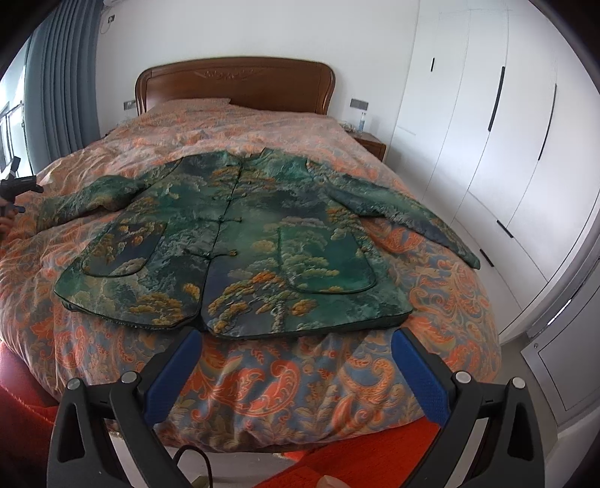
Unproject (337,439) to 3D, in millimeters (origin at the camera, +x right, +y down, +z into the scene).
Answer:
(53, 233, 226)

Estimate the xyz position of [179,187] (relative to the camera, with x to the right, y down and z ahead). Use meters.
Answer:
(-0.283, -0.169, 0.491)

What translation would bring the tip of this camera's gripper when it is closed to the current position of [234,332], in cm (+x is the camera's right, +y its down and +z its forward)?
(-7.2, 4.9, 12.2)

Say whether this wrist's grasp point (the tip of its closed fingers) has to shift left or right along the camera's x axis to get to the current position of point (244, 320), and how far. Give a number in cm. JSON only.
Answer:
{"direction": "left", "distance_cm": 6.2}

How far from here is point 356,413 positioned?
217mm

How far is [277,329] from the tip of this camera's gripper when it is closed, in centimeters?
13.8

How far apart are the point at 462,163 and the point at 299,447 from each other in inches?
67.35

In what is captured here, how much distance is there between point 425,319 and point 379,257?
13.4 cm

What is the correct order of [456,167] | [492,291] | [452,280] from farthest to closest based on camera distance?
[456,167], [492,291], [452,280]

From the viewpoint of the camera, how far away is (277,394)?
0.230 m

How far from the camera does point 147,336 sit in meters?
0.239

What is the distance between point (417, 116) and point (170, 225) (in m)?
2.136

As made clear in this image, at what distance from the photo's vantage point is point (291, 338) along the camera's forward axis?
0.283 m

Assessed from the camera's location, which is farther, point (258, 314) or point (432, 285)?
point (432, 285)

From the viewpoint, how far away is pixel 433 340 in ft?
0.867

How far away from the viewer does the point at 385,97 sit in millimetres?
1732

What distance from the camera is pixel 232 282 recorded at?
0.987ft

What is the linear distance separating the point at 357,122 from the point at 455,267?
2033mm

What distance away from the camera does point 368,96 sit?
1.722 meters

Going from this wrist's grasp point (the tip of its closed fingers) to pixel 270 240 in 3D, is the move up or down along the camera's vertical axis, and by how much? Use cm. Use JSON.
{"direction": "up", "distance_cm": 6.5}

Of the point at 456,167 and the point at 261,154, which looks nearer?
the point at 261,154

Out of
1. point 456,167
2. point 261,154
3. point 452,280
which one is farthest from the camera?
point 456,167

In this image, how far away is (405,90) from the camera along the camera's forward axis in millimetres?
1651

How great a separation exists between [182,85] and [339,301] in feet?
6.817

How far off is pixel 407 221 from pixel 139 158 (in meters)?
0.897

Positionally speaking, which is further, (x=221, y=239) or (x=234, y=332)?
(x=221, y=239)

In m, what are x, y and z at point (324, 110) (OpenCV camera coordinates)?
(0.258, -1.322, 1.765)
